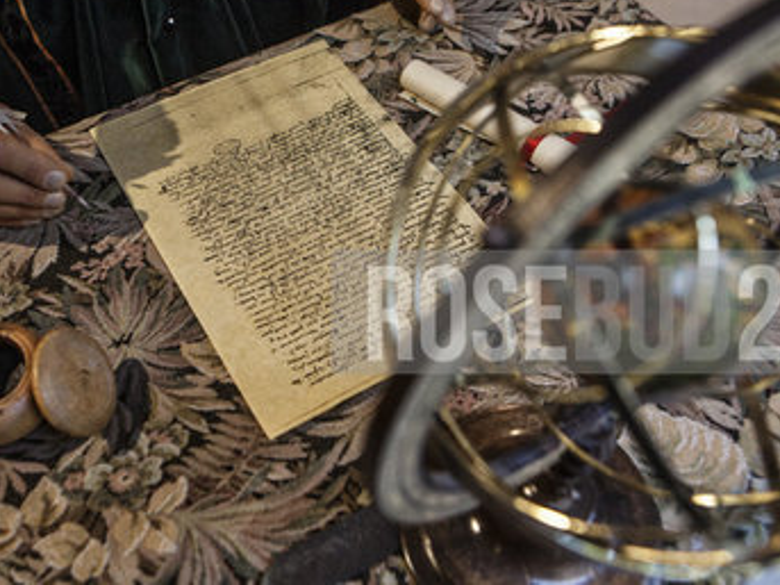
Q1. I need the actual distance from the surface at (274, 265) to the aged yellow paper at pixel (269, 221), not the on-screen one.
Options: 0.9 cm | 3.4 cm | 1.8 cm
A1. 3.4 cm

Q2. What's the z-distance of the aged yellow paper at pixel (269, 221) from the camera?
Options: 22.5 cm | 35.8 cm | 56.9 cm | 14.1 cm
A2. 56.9 cm

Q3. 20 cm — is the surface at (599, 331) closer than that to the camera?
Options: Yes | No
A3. No

